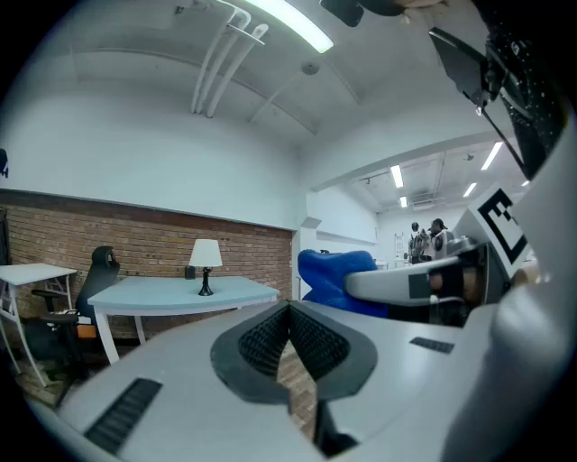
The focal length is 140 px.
Q: For this image, determine the depth of pixel (232, 255). Give it in centimetres. Digits only.
A: 161
Q: How far back from the lens is the lamp @ (206, 263) in centimetres? Digits only.
A: 75
Q: Find the depth of pixel (257, 110). Give it in centimetres. Digits only.
A: 166
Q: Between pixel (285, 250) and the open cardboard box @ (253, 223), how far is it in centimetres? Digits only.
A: not in view
